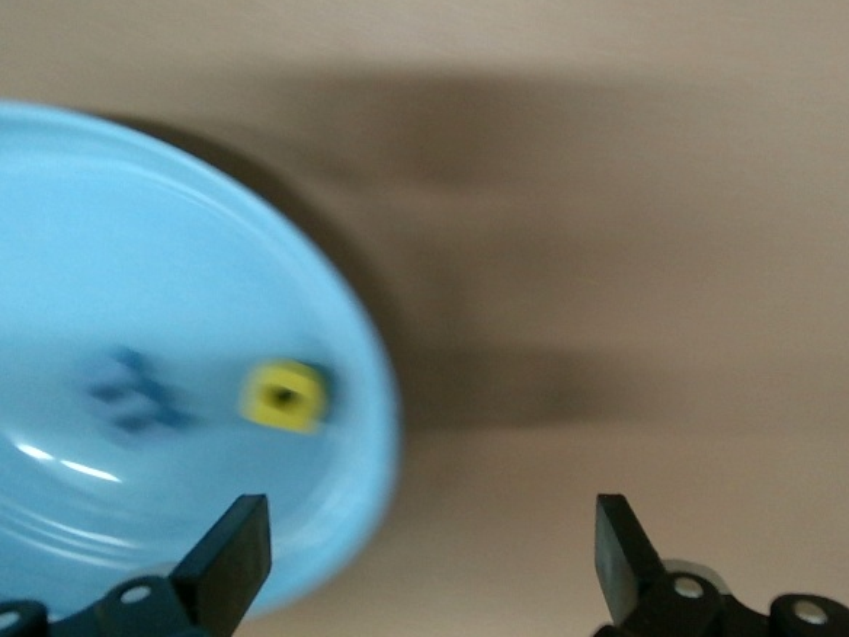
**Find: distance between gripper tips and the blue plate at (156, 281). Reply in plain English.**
It measures 11.6 cm.

